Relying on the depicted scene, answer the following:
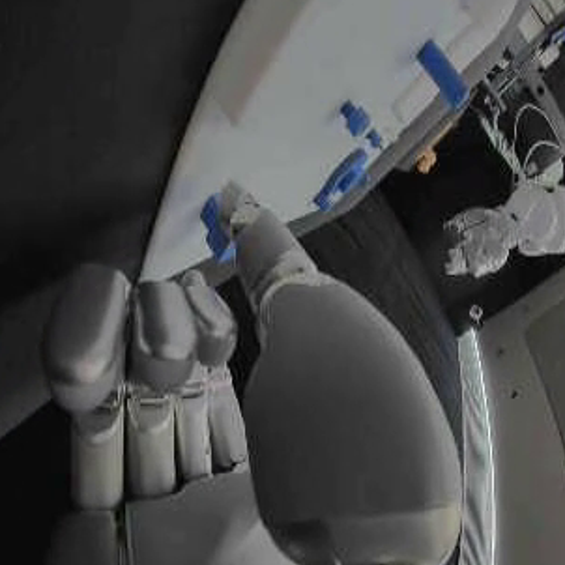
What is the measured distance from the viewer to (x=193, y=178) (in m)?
0.119

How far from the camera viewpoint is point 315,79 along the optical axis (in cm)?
10.2

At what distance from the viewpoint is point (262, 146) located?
5.53 inches

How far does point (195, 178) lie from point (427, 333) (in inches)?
85.00

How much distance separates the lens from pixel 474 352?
2.237 metres

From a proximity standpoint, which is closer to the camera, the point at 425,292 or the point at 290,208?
the point at 290,208

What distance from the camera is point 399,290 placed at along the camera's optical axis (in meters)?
1.747

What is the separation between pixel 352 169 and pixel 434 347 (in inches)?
81.52

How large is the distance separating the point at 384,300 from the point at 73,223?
62.93 inches

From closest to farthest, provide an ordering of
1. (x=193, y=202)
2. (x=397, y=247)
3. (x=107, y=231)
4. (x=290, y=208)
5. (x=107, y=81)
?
(x=107, y=81) < (x=107, y=231) < (x=193, y=202) < (x=290, y=208) < (x=397, y=247)

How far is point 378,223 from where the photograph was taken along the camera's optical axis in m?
1.987

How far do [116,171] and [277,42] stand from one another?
72mm

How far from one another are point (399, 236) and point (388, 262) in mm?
633

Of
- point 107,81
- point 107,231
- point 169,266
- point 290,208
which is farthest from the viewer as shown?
point 290,208

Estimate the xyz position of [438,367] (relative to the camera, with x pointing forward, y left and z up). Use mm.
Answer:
(1794, -1283, -510)

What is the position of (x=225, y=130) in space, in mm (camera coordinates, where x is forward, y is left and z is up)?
(108, 25, 57)

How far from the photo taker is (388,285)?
64.96 inches

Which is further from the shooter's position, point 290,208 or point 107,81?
point 290,208

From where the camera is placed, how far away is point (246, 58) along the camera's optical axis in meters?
0.077

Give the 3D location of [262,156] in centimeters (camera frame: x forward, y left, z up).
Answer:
(14.8, 1.1, 6.2)

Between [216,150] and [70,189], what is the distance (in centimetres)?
6.7

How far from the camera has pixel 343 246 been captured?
140.9 centimetres
